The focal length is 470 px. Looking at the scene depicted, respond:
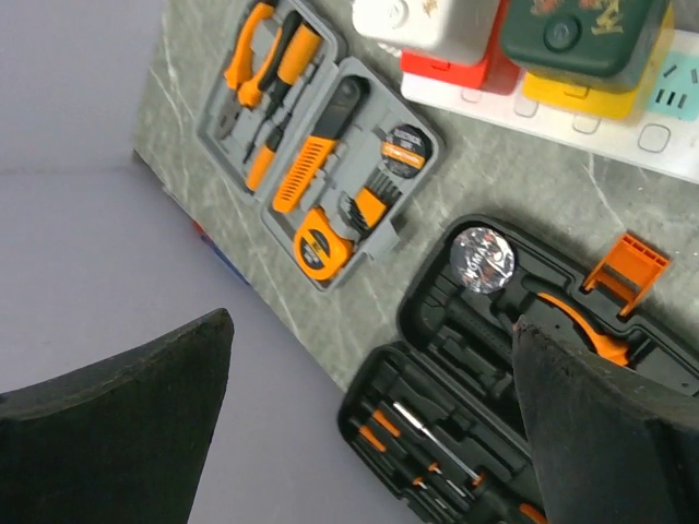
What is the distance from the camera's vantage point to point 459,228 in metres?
0.367

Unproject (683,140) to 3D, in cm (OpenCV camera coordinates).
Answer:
(19.9, -7.3, 26.2)

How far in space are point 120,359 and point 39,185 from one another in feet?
1.982

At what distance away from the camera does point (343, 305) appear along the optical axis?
0.500 metres

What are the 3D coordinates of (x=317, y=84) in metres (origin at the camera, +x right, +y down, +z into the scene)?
(-0.028, -0.159, 0.427)

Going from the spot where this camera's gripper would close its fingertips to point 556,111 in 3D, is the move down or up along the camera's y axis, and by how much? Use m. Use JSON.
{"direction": "up", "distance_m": 0.118}

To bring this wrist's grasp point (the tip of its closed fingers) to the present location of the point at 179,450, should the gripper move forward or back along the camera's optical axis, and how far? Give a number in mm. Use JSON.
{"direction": "back", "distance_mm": 35}

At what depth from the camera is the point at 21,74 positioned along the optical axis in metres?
0.522

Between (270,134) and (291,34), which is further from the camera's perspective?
(270,134)

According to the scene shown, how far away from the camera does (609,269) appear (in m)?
0.323

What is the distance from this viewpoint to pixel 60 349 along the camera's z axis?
46.1 centimetres

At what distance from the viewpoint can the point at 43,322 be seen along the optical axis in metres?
0.474

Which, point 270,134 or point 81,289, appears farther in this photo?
point 81,289

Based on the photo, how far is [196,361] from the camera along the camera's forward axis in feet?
0.400

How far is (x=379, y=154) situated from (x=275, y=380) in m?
0.286

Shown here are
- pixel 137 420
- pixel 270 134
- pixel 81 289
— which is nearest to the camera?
pixel 137 420

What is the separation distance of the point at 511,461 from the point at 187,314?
1.248 feet

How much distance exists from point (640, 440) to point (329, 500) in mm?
455

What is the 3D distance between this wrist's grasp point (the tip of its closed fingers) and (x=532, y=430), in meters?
0.056

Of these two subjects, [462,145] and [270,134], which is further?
[270,134]

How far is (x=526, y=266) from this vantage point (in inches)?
13.48

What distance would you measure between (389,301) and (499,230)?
0.149m

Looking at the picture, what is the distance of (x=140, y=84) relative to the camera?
2.030 ft

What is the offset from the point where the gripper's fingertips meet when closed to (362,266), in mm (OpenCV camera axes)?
(6, -13, 324)

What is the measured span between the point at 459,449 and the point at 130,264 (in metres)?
0.422

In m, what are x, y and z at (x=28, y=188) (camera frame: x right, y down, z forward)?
(-0.376, -0.087, 0.588)

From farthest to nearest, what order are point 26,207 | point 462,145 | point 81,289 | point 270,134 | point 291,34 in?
1. point 26,207
2. point 81,289
3. point 270,134
4. point 291,34
5. point 462,145
